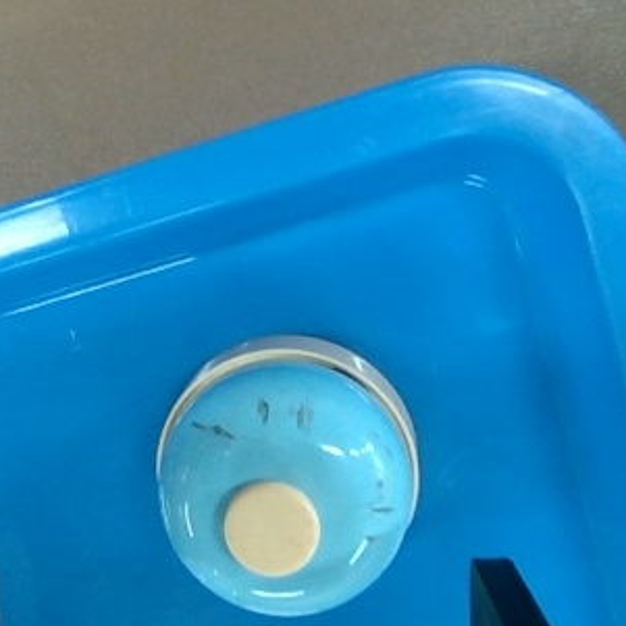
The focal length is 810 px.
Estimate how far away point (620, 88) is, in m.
0.187
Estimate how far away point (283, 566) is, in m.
0.165
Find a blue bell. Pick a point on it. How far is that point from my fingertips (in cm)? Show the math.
Where the fingertips would meet: pixel (232, 575), depth ≈ 16.4 cm
Blue bell: pixel (290, 475), depth ≈ 16.8 cm
Forward = object depth − fingertip depth = 16.8 − 16.4 = 0.4 cm
Right of the fingertips ≈ 1.2 cm
Down from the fingertips ≈ -1.9 cm
Straight-line distance = √(forward² + right² + down²) = √(0.4² + 1.2² + (-1.9)²) = 2.3 cm
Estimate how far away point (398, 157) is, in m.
0.167
